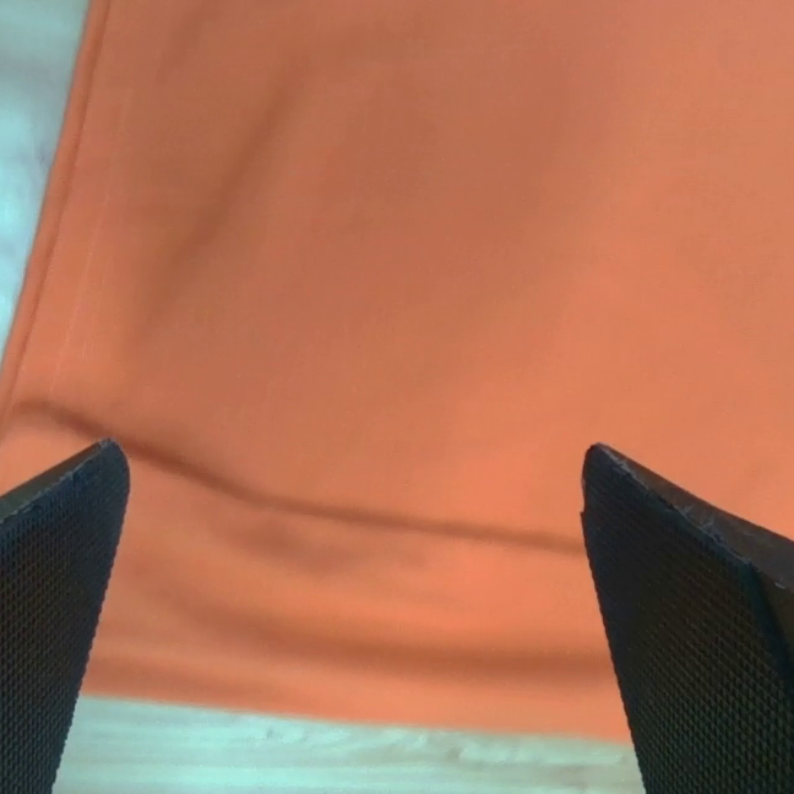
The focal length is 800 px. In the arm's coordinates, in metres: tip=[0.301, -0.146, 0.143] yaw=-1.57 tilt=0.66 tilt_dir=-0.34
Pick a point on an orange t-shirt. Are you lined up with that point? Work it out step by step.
Orange t-shirt: pixel (533, 185)
Going straight down, the gripper lands at: (257, 316)
Gap right in the image ≈ 0.101 m
Gap up in the image ≈ 0.044 m
Image right, in the arm's axes = (cos(yaw), sin(yaw)) = (cos(-1.57), sin(-1.57)) = (0.001, -1.000)
Image up, in the arm's axes = (-sin(yaw), cos(yaw)) = (1.000, 0.001)
Move = gap right × image right + gap up × image up = 0.101 × (0.001, -1.000) + 0.044 × (1.000, 0.001) = (0.044, -0.101) m
New position = tip + move = (0.301, -0.146) + (0.044, -0.101) = (0.345, -0.247) m
Distance to move = √(0.044² + (-0.101)²) = 0.110 m
Lined up (within 0.02 m)? 0.110 ≥ 0.02, so no
